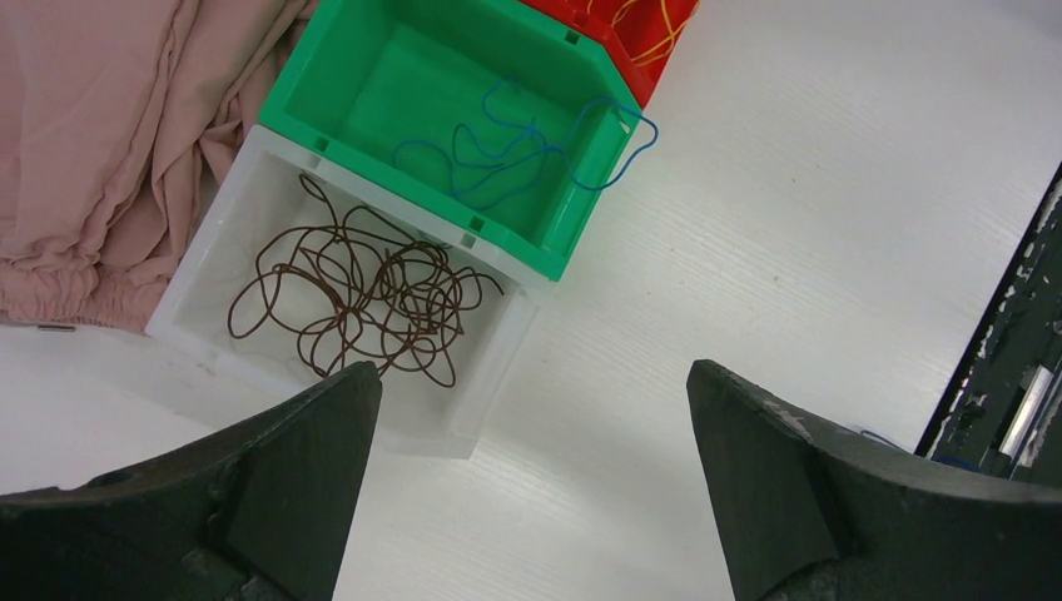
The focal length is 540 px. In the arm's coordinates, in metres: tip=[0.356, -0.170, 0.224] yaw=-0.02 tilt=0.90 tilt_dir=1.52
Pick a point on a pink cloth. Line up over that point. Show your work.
Pink cloth: at (138, 78)
Where the gripper would land: (522, 337)
Offset right in the picture ≈ -0.197 m
Offset up in the picture ≈ 0.136 m
Picture right, in the arm's axes = (cos(yaw), sin(yaw)) = (cos(-0.02), sin(-0.02)) = (1.000, -0.020)
Picture up, in the arm's axes = (-sin(yaw), cos(yaw)) = (0.020, 1.000)
Move = offset right × picture right + offset up × picture up = -0.197 × (1.000, -0.020) + 0.136 × (0.020, 1.000) = (-0.194, 0.140) m
Target = tip + move = (0.356, -0.170) + (-0.194, 0.140) = (0.162, -0.030) m
Distance to move = √((-0.194)² + 0.140²) = 0.239 m
Lined up already (within 0.02 m)? 0.239 ≥ 0.02, so no
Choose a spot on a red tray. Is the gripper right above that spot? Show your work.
Red tray: at (635, 36)
Where the gripper would land: (522, 337)
Offset right in the picture ≈ 0.070 m
Offset up in the picture ≈ 0.183 m
Picture right, in the arm's axes = (cos(yaw), sin(yaw)) = (cos(-0.02), sin(-0.02)) = (1.000, -0.020)
Picture up, in the arm's axes = (-sin(yaw), cos(yaw)) = (0.020, 1.000)
Move = offset right × picture right + offset up × picture up = 0.070 × (1.000, -0.020) + 0.183 × (0.020, 1.000) = (0.074, 0.182) m
Target = tip + move = (0.356, -0.170) + (0.074, 0.182) = (0.430, 0.012) m
Distance to move = √(0.074² + 0.182²) = 0.196 m
Lined up (within 0.02 m)? 0.196 ≥ 0.02, so no
